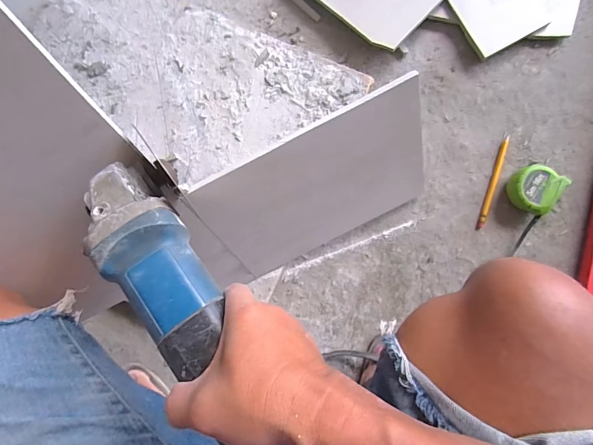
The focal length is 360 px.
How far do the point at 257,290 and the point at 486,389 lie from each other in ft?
1.187

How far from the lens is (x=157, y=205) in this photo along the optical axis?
0.938ft

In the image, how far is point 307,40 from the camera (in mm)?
582

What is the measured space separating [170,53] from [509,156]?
1.839 feet

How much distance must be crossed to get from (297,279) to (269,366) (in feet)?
1.118

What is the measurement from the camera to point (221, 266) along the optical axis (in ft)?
1.589

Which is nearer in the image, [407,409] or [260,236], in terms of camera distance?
[407,409]

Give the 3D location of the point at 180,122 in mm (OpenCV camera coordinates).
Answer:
(-191, -165, 576)

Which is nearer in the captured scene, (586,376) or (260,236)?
(586,376)

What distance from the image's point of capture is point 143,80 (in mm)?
584

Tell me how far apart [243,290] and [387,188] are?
286 millimetres

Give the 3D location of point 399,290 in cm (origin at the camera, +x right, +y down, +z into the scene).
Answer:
(15.5, 10.3, 55.1)

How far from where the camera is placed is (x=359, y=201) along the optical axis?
1.636 ft

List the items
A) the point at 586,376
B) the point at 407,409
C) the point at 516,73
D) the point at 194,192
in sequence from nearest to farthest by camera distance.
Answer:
the point at 586,376
the point at 407,409
the point at 194,192
the point at 516,73

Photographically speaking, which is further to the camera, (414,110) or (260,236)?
(260,236)

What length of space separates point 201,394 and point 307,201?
11.24 inches

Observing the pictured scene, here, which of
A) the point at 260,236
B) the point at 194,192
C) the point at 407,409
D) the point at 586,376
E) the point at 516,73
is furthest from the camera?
the point at 516,73

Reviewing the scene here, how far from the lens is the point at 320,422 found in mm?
211

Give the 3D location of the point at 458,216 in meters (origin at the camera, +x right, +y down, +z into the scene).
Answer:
(0.243, -0.010, 0.540)

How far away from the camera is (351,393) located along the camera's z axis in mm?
226

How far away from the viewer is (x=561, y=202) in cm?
52.3

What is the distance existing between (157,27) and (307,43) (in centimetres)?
25.4

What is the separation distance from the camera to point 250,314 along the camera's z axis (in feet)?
0.843
